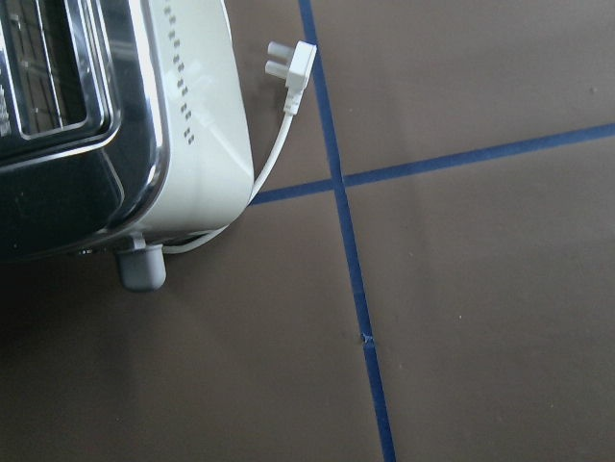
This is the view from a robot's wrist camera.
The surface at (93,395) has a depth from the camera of 411 millimetres.
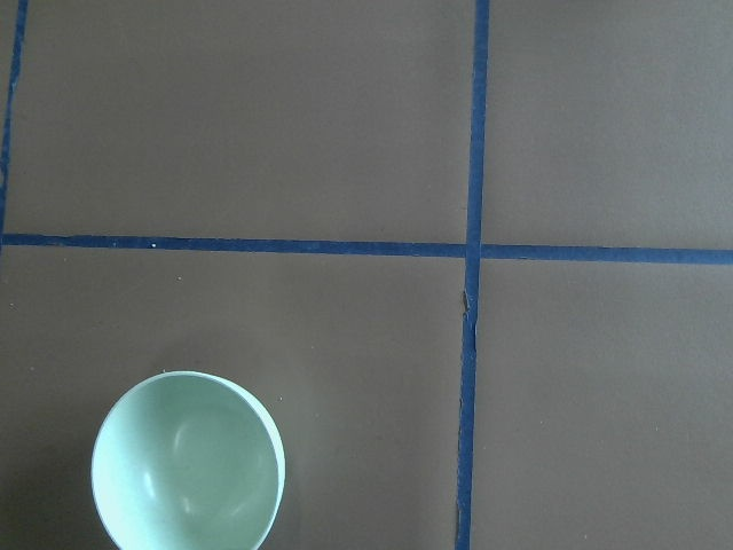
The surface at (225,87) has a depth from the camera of 426 millimetres.
